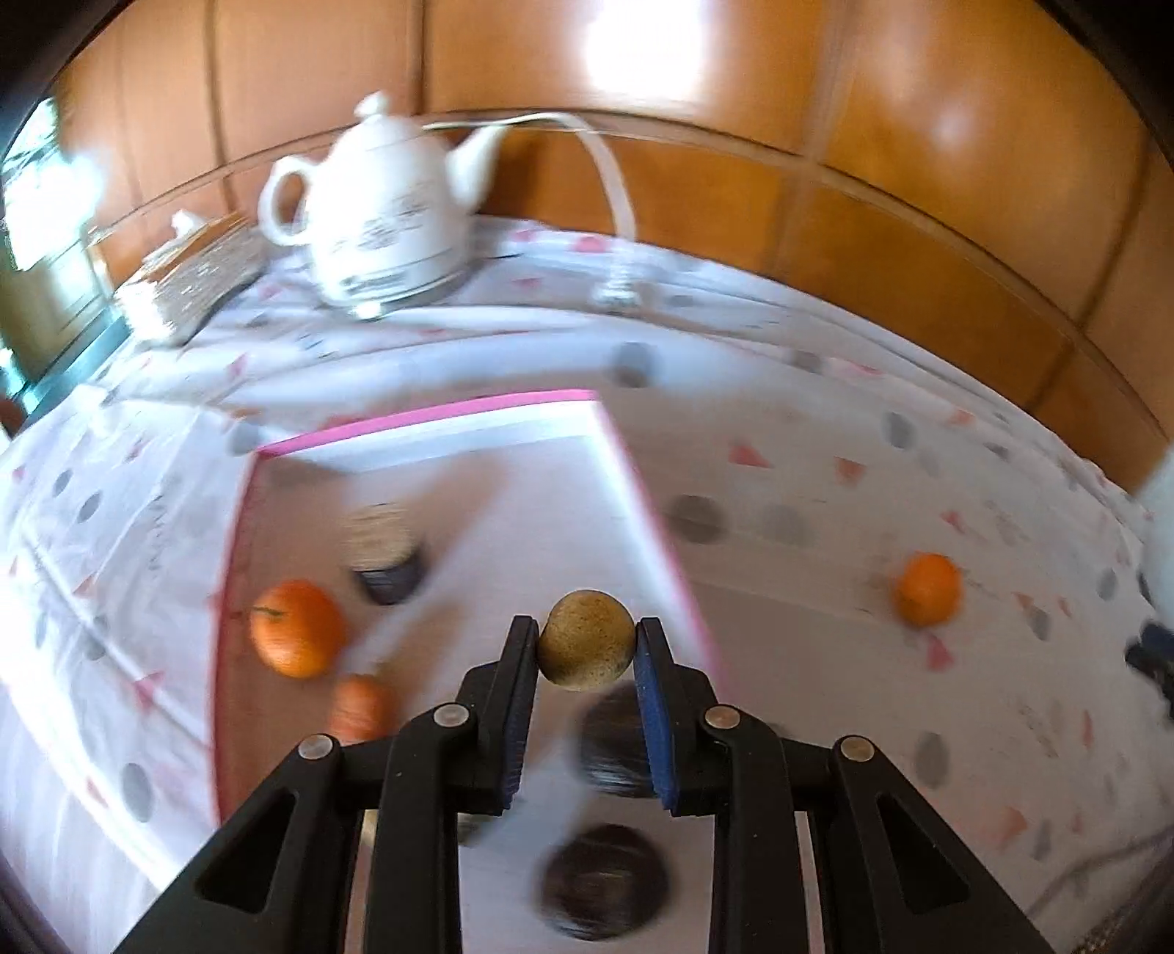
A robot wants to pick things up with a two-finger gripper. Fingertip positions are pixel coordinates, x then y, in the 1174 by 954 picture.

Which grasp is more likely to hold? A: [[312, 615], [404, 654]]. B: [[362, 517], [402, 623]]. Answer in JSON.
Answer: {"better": "B", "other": "misses"}

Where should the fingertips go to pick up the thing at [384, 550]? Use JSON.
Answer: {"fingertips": [[342, 556], [432, 584]]}

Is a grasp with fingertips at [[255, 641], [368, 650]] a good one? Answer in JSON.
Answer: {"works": true}

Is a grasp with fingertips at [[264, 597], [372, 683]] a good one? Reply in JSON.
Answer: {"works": true}

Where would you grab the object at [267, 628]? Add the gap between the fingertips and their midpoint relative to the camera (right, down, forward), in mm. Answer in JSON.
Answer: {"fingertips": [[277, 699], [312, 577]], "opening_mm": 58, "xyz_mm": [-122, 52, 156]}

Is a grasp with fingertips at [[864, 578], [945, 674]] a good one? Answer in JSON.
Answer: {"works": false, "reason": "slips"}

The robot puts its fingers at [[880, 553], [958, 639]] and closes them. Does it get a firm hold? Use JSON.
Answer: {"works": true}

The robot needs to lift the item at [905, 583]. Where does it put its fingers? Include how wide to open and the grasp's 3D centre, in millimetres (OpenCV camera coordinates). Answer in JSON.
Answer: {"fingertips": [[872, 549], [962, 649]], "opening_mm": 88, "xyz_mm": [191, 50, 201]}

